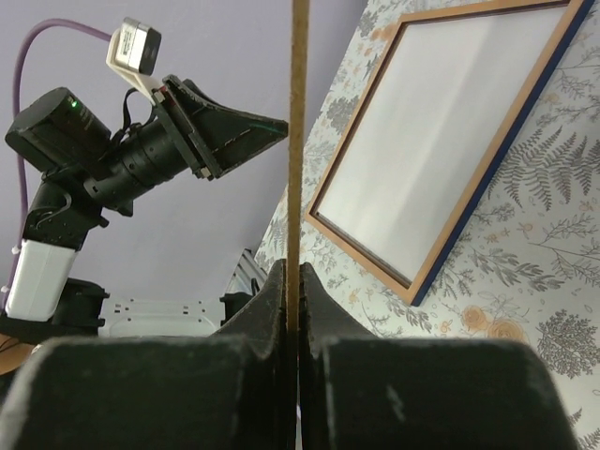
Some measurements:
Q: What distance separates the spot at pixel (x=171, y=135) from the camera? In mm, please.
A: approx. 340 millimeters
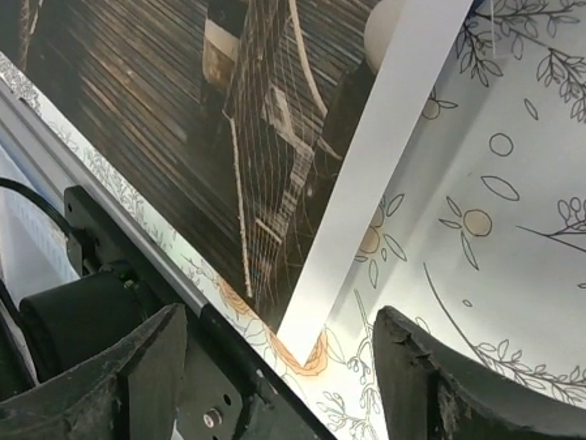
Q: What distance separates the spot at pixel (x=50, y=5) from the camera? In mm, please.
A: approx. 258 millimeters
